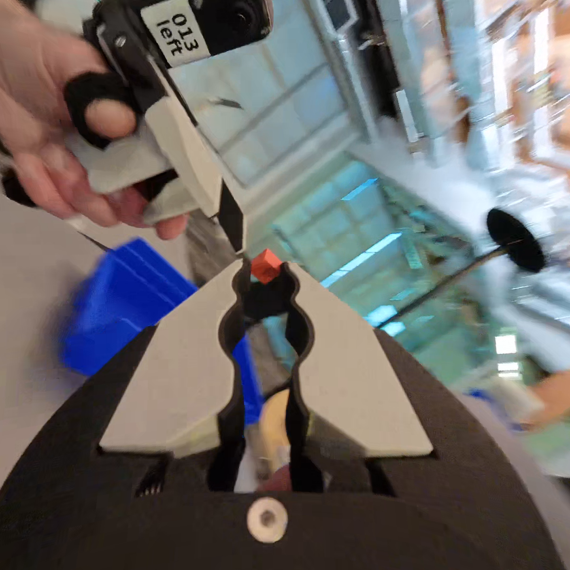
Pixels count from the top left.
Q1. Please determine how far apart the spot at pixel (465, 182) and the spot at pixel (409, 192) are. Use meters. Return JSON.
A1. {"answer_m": 0.6}

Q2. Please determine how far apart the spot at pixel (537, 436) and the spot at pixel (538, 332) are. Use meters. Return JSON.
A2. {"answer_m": 1.0}

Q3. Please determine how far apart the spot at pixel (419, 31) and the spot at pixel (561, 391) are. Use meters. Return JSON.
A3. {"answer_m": 3.0}

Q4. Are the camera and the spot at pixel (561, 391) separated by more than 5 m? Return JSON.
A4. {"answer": false}

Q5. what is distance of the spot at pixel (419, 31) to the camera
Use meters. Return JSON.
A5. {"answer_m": 2.9}

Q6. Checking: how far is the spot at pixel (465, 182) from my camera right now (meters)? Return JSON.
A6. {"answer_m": 3.6}

